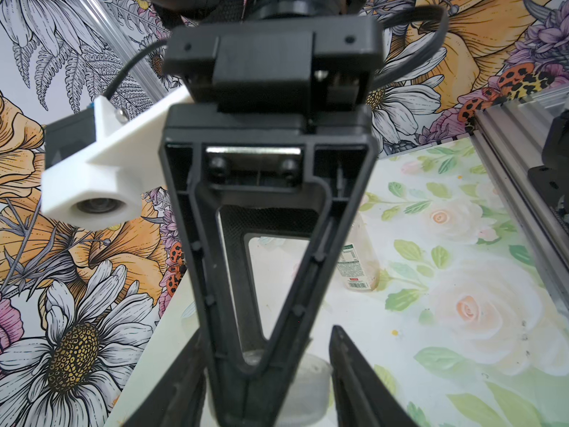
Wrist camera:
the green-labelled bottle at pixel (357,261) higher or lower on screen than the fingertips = higher
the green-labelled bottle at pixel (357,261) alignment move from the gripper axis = 0.122 m to the right / 0.134 m down
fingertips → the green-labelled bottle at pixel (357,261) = 0.277 m
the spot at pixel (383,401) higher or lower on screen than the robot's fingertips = lower
